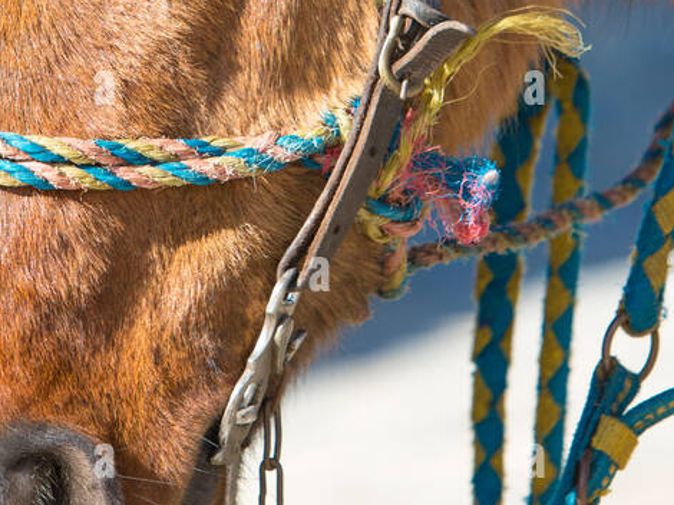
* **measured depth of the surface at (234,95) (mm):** 917
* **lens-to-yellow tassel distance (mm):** 946
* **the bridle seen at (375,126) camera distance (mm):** 920
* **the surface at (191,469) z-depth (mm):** 917
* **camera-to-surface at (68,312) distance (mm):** 891
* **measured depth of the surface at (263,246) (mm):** 928
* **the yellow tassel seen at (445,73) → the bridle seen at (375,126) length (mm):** 44
